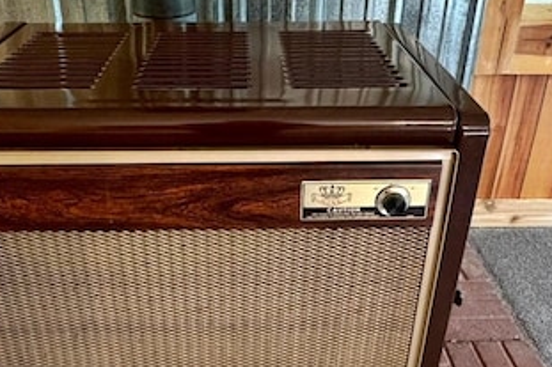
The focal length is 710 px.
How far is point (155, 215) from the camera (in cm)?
91.8
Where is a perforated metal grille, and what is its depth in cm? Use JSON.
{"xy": [194, 341], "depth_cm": 101.6}
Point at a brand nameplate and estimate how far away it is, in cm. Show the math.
Position in the image: (364, 199)
Endpoints: (300, 201), (430, 197)
Size in pixels = √((430 − 300)² + (201 − 197)²) = 130 px
True size ≈ 16.7 cm
Depth = focal length × true size ÷ size in pixels = 710 × 16.7 ÷ 130 = 91.2 cm
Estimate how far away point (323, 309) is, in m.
1.00
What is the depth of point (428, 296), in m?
0.99
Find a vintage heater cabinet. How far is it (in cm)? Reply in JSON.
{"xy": [190, 242], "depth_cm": 93.7}
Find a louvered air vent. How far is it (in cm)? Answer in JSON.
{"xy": [54, 62], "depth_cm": 107.7}
